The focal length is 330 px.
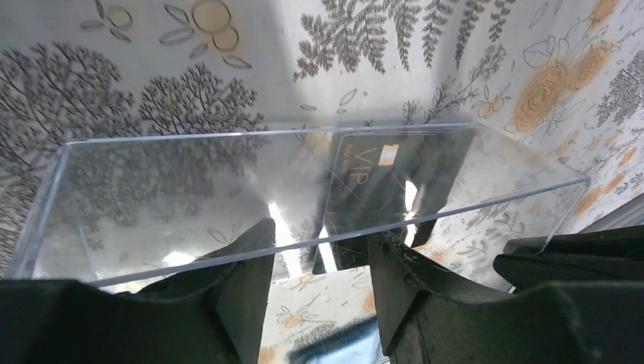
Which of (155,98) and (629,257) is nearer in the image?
(155,98)

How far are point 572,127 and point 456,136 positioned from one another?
13.7 centimetres

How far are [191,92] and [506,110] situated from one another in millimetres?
174

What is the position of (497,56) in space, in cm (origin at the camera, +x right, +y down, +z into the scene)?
(8.7, -6.5, 16.2)

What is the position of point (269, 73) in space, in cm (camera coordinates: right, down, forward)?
(-1.9, -4.0, 11.6)

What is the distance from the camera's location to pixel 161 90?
0.104m

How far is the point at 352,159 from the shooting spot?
138 mm

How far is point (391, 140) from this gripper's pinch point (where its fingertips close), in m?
0.052

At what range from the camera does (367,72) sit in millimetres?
134

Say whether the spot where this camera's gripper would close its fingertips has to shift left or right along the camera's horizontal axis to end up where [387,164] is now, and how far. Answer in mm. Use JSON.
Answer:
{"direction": "right", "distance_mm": 30}

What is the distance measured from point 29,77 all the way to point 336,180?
3.85 inches

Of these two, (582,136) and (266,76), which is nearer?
(266,76)

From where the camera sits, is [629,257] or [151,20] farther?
[629,257]

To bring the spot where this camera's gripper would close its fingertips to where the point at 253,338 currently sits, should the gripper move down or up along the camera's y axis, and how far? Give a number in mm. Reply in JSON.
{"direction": "down", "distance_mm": 31}

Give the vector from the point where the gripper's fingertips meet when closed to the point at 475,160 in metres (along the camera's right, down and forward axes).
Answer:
(0.075, -0.031, 0.006)

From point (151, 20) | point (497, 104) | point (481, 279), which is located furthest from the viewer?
point (481, 279)

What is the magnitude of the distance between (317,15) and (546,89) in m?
0.162

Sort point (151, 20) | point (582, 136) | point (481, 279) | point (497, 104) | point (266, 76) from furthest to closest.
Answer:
1. point (481, 279)
2. point (582, 136)
3. point (497, 104)
4. point (266, 76)
5. point (151, 20)

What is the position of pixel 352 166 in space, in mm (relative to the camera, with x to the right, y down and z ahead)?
(12, -8, 135)

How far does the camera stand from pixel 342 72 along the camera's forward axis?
129mm

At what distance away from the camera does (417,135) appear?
0.528 feet

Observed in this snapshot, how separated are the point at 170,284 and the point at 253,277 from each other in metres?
0.032

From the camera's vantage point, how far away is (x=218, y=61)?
0.106 meters

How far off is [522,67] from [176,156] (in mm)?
179

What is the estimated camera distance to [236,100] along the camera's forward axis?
0.381 feet

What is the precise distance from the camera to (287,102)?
0.126 meters

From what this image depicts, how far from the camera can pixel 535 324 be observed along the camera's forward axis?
36mm
